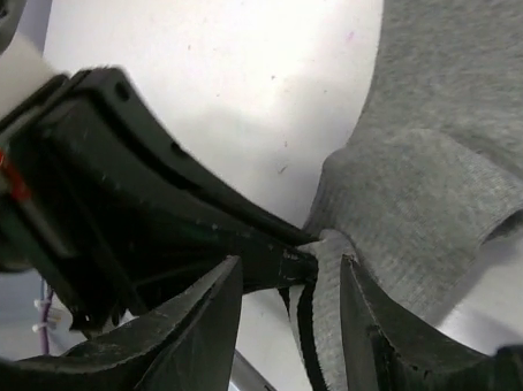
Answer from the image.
Question: Exercise: find the lateral displacement from the fingertips to the grey knitted sock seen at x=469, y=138. Measure in millimeters. Use signs: + is left.
Answer: -66

Question: Would the hand remain short of the grey knitted sock following a 20 millimeters forward move along its axis?
Answer: Yes

